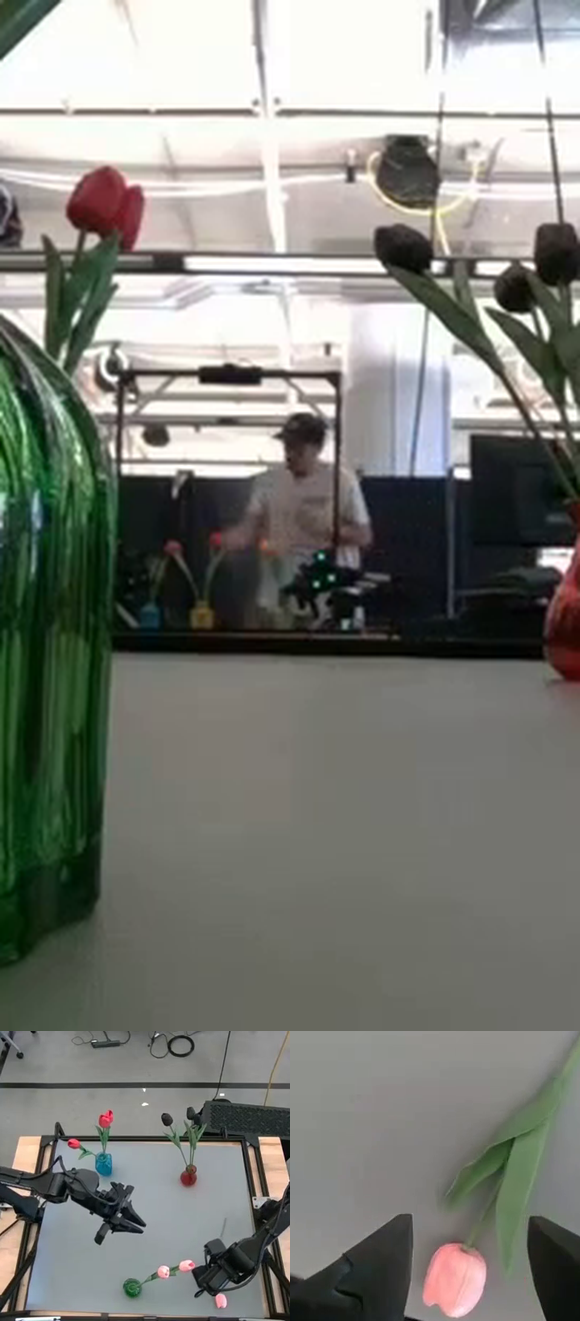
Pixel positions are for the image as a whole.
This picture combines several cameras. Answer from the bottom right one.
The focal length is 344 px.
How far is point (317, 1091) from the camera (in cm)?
19.1
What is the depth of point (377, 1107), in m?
0.19
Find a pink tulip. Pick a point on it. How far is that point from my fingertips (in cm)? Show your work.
Where the fingertips would meet: pixel (474, 1227), depth ~ 10.9 cm
Pink tulip: pixel (455, 1278), depth ~ 20.7 cm
Ahead = object depth - fingertip depth = 20.7 - 10.9 = 9.8 cm
Right of the fingertips ~ -0.1 cm
Down from the fingertips ~ 4.8 cm
Straight-line distance = sqrt(ahead**2 + right**2 + down**2) = sqrt(9.8**2 + (-0.1)**2 + 4.8**2) = 10.9 cm
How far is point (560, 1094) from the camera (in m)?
0.18
